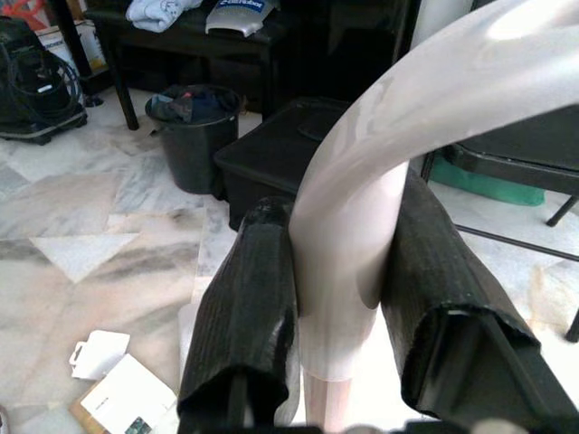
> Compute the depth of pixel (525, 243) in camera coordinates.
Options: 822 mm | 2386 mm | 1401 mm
822 mm
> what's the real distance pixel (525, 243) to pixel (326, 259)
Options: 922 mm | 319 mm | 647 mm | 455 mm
922 mm
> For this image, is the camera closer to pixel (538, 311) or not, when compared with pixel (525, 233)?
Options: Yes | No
Yes
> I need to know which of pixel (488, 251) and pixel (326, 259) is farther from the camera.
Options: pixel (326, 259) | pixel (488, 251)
pixel (488, 251)
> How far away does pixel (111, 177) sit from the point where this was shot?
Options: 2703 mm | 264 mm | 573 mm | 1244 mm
1244 mm
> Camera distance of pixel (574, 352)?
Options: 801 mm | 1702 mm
801 mm
